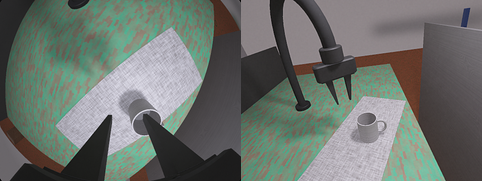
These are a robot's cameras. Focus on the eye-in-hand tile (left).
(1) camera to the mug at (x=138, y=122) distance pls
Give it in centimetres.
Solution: 29.5 centimetres
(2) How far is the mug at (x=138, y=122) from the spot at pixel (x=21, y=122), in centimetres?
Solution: 70.5 centimetres
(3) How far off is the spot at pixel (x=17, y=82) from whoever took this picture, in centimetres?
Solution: 28.1 centimetres
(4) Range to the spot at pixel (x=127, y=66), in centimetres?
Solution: 28.2 centimetres
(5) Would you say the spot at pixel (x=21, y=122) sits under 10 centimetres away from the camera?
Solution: No
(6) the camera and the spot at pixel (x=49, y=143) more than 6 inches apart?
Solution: Yes
